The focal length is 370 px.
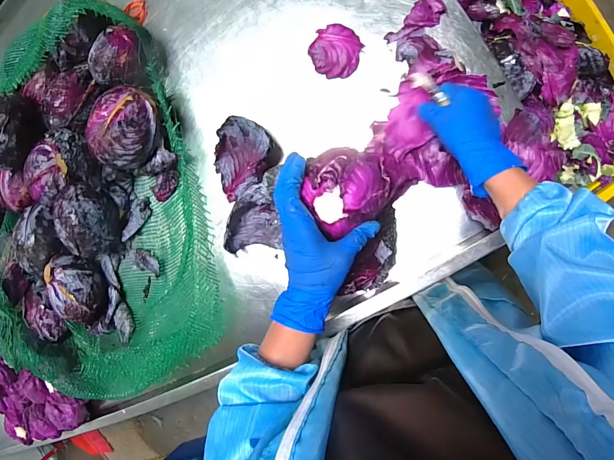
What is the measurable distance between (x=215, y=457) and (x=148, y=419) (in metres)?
1.67

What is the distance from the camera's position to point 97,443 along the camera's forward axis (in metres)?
1.69

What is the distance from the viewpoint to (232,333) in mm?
570

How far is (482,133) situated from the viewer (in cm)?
34.4

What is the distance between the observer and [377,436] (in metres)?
0.22

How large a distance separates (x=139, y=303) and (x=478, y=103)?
0.59 m

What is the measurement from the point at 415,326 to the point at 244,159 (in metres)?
0.33

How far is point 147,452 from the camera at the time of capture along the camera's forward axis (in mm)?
1690

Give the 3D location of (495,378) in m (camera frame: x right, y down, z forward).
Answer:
(0.120, 0.101, 0.208)

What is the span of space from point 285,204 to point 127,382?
0.42 m

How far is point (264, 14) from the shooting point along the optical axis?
0.51 meters

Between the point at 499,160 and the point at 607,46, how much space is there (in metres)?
0.64

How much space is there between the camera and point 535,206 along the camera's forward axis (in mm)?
292

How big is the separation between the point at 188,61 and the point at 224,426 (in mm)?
531

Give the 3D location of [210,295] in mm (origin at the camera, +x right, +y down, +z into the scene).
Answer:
(-139, 93, 512)

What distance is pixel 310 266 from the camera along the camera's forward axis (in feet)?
1.28

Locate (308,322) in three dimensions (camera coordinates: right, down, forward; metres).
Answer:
(-0.001, 0.099, 0.392)

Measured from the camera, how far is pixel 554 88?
22.25 inches
